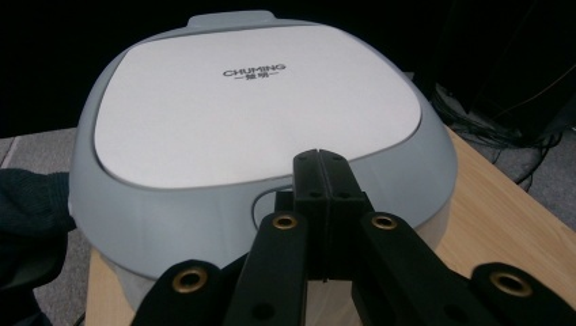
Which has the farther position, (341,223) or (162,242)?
(162,242)

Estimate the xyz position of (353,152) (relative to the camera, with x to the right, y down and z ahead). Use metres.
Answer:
(0.026, -0.004, 0.118)

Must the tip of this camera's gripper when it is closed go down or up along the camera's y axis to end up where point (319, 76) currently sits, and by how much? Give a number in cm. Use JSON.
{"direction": "up", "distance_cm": 5.6}

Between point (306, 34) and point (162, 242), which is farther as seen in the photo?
point (306, 34)

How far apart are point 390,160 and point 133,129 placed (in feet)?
0.382

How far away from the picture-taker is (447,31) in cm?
124.5

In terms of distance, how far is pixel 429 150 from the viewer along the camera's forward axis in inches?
5.29

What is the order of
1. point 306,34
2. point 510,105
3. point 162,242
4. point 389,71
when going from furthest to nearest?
point 510,105
point 306,34
point 389,71
point 162,242

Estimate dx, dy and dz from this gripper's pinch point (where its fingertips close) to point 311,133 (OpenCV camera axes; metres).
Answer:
(0.001, -0.019, 0.012)

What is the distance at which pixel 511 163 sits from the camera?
1345mm

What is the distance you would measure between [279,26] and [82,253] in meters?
1.153

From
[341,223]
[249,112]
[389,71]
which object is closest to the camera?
[341,223]

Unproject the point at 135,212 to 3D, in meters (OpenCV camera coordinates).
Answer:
(-0.056, 0.019, 0.109)

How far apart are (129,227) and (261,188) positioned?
50 mm

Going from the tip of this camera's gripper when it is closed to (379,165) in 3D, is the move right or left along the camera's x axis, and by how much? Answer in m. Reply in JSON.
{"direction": "right", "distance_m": 0.030}

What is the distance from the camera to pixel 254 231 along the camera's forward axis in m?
0.103

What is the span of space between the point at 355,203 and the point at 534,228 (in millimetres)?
460

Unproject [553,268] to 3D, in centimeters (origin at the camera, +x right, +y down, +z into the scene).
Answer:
(32.6, 13.0, 35.9)

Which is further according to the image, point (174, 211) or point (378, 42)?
point (378, 42)

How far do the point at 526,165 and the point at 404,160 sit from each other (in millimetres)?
1601

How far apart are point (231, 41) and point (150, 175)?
4.68 inches

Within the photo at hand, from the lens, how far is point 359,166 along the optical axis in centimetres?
12.3

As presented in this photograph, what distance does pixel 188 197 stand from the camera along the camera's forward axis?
0.112m

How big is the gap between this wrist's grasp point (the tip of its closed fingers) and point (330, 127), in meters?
0.030

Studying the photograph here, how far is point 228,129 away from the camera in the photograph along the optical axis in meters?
0.126

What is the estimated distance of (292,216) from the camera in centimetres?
7.5

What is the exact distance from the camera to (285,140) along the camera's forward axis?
4.73 inches
